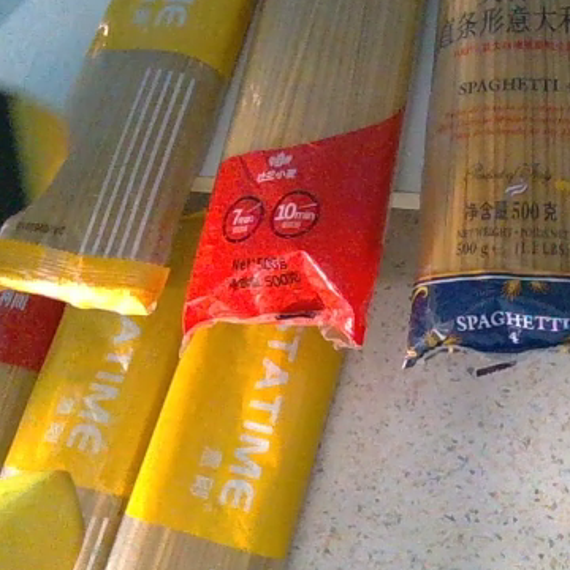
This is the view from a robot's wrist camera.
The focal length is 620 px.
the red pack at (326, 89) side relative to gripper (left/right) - left
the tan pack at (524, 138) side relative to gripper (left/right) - right
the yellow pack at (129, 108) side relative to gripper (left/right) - left
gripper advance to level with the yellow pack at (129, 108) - 0.230 m
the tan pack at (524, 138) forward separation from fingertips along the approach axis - 0.169 m
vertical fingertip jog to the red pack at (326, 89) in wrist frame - up 0.024 m
